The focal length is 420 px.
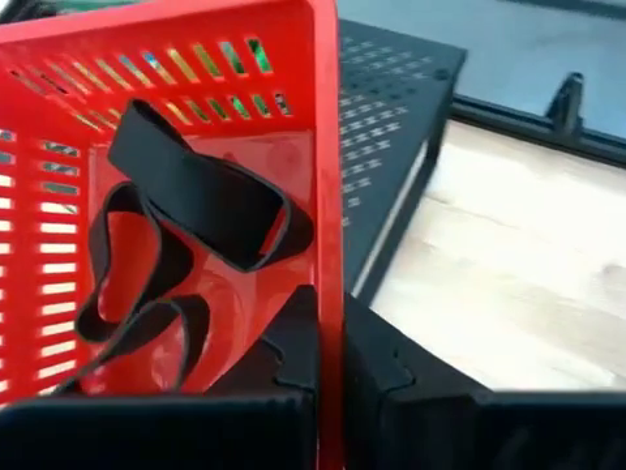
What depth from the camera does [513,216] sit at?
16.85 inches

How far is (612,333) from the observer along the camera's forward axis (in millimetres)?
380

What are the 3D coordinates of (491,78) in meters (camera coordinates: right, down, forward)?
(0.206, -0.181, 0.504)

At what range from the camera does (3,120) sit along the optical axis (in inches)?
5.34

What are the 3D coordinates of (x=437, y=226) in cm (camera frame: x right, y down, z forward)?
(12.3, -0.9, 43.1)

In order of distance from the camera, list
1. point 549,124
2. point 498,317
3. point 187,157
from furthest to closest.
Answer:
point 549,124 > point 498,317 > point 187,157

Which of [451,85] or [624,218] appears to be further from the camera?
[624,218]

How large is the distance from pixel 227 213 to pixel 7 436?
96mm

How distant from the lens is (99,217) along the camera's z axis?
0.155 m

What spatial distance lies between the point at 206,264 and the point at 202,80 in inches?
2.57

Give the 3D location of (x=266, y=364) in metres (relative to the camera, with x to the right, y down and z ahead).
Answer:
(-0.007, 0.020, 0.065)

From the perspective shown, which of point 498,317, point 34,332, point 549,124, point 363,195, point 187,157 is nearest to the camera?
point 187,157

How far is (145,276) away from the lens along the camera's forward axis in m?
0.161

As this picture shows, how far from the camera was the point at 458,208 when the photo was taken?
0.437 m

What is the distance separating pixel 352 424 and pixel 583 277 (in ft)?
1.315

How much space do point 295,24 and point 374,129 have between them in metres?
0.206

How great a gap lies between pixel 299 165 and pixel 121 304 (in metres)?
0.088

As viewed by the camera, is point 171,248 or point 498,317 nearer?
point 171,248

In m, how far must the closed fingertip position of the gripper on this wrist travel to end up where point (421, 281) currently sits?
0.319

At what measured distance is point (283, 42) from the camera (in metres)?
0.110

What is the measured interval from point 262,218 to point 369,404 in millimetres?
78

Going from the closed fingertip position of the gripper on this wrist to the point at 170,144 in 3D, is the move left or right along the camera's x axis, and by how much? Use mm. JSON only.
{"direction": "left", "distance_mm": 45}

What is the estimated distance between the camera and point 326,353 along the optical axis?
0.271 feet

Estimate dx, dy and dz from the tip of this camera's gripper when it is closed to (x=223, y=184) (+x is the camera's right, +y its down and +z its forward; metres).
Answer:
(-0.029, -0.033, 0.013)

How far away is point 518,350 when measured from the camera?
1.251 ft

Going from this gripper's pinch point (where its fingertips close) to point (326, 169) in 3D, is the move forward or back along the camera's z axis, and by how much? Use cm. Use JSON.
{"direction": "back", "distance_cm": 2.3}

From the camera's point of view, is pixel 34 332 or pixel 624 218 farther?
pixel 624 218
